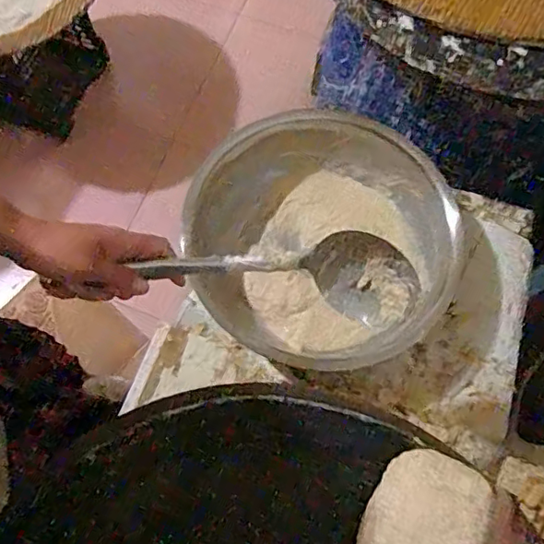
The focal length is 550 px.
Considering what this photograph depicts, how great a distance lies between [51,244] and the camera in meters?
0.469

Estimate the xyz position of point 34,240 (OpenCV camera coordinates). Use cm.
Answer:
(-20.7, -2.8, 46.3)

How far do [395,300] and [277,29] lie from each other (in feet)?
5.120

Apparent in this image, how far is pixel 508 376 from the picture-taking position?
2.714 ft

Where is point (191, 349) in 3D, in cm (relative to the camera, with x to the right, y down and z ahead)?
(-12.0, 11.5, 80.7)

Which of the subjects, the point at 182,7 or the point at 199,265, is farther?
the point at 182,7

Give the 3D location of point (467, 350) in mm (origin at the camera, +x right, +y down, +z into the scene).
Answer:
(284, 114, 820)

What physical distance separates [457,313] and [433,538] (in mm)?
465

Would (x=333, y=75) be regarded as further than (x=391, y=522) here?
Yes

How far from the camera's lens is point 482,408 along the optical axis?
0.805 m

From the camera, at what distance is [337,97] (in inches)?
41.68

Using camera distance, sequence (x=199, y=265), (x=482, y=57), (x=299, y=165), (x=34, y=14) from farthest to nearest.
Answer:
1. (x=34, y=14)
2. (x=299, y=165)
3. (x=482, y=57)
4. (x=199, y=265)

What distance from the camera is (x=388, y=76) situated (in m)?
0.948

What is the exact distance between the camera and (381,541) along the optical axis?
44.0 cm

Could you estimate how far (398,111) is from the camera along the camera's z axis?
0.978 metres

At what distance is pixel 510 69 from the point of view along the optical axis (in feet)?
2.383

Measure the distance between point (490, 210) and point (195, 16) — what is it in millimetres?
1471

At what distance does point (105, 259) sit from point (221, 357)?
353 millimetres

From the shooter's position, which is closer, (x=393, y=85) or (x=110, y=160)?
(x=393, y=85)

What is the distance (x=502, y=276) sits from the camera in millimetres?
864

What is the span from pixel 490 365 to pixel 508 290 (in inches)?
4.84

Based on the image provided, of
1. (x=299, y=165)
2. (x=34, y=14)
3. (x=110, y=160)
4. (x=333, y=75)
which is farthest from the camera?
(x=110, y=160)

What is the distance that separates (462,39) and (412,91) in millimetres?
206
